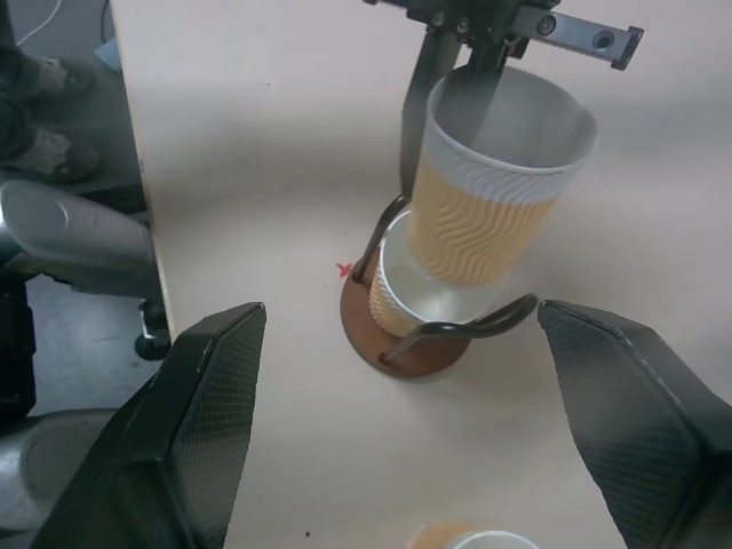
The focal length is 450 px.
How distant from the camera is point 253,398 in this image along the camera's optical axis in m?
0.09

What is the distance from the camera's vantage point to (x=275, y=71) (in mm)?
398

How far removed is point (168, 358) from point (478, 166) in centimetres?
13.4

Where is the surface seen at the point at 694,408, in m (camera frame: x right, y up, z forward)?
(0.046, -0.018, 0.062)

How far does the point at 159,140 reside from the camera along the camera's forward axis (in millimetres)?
360

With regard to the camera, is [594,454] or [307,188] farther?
[307,188]

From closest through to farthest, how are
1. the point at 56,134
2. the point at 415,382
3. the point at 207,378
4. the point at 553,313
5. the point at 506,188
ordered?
the point at 207,378
the point at 553,313
the point at 506,188
the point at 415,382
the point at 56,134

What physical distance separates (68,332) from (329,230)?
0.93 metres

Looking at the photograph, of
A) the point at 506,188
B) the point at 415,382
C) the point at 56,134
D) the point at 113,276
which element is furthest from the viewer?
the point at 56,134

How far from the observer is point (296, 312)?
13.33 inches

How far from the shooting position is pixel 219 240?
13.59 inches

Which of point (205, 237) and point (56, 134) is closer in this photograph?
point (205, 237)

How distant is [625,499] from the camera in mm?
72

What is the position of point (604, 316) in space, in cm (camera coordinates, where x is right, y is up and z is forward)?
(4.5, -0.8, 8.4)

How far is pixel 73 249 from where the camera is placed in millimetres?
431

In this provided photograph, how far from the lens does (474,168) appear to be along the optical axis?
0.559 ft

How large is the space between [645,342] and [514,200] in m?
0.12

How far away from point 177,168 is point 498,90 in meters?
0.26

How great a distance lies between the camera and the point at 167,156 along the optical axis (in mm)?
357

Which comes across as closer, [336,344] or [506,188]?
[506,188]

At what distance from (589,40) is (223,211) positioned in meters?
0.27

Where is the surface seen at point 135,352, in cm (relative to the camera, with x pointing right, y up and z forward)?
(-51.6, -17.8, 102.7)

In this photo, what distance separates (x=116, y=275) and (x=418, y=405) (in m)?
0.36
